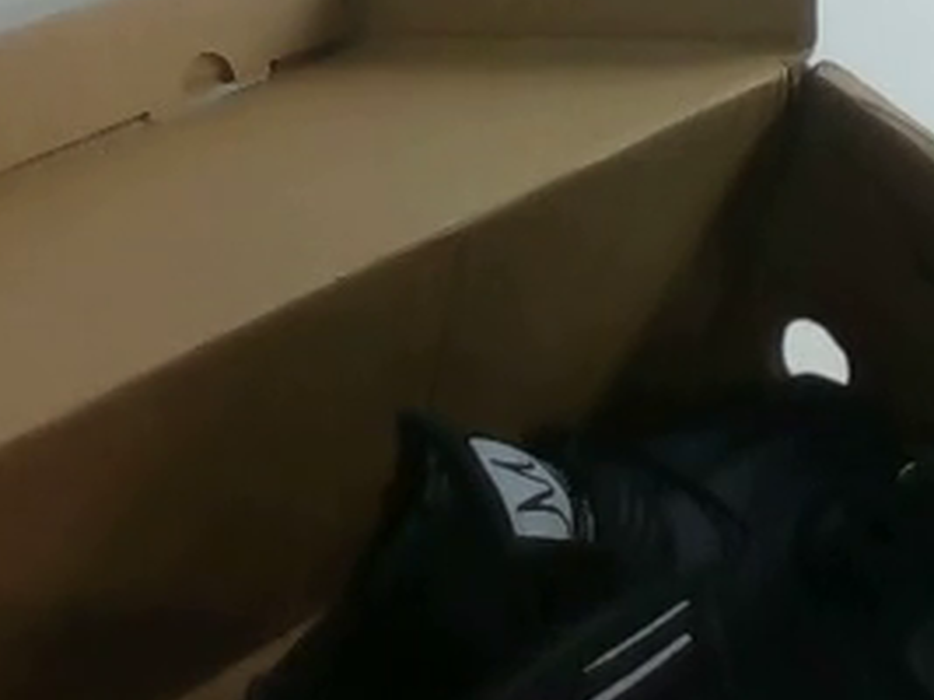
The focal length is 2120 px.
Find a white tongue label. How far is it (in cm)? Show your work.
Position in the image: (533, 495)
Opposite edges: (508, 447), (555, 541)
Size in the image = sqrt((555 - 508)^2 + (541 - 447)^2) = 105 px
Physical size ≈ 2.4 cm
Depth = focal length * physical size / size in the image = 2120 * 2.4 / 105 = 48.5 cm
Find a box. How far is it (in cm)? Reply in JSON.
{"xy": [5, 365], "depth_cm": 46.6}
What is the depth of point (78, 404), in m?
0.43
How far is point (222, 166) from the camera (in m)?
0.60
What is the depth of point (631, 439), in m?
0.55
